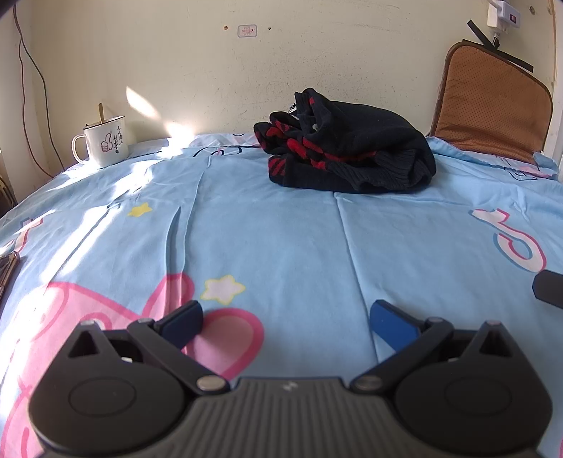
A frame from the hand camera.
Operator: i need the depth for the point at (350, 320)
Robot: 143 mm.
Operator: At what distance from the camera does the point at (96, 346) appear?
Robot: 67 mm.
Operator: How far from the camera would you say the point at (439, 43) is?
Robot: 341 mm.
Operator: How far from the point at (184, 167) is the point at (409, 120)?
Robot: 406 mm.
